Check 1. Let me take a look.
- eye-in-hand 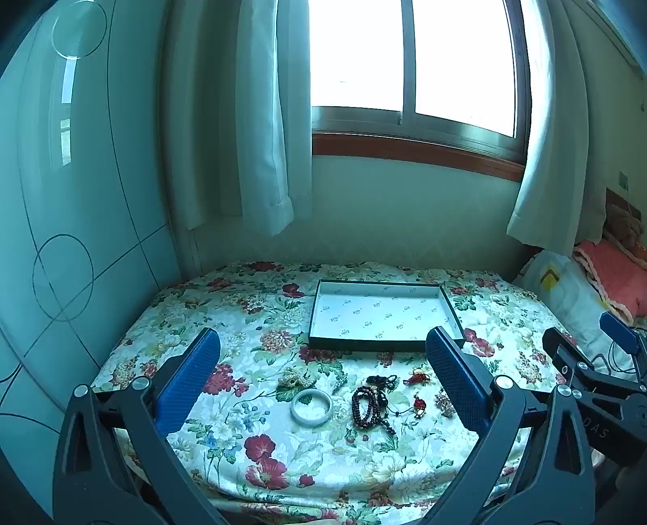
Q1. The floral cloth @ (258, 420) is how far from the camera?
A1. Approx. 0.334 m

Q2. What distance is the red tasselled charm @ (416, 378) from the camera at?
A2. Approx. 0.400 m

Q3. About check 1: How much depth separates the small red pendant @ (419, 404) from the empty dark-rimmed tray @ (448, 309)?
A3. Approx. 0.206 m

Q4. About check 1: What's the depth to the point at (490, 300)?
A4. Approx. 0.609 m

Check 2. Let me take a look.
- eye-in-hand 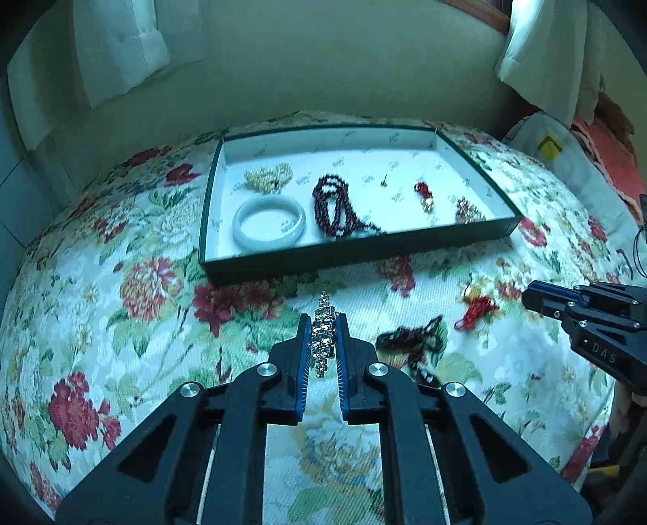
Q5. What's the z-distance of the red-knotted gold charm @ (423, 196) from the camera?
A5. Approx. 0.269 m

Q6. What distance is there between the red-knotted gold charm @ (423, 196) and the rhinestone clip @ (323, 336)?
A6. Approx. 0.224 m

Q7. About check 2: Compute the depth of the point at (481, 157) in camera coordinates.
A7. Approx. 0.374 m

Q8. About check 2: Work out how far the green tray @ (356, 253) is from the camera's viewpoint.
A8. Approx. 0.198 m

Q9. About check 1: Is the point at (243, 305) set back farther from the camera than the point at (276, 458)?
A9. Yes

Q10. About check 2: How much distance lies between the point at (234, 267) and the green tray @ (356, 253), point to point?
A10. Approx. 0.095 m

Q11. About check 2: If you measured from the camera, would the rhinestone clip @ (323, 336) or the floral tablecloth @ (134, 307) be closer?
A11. The rhinestone clip

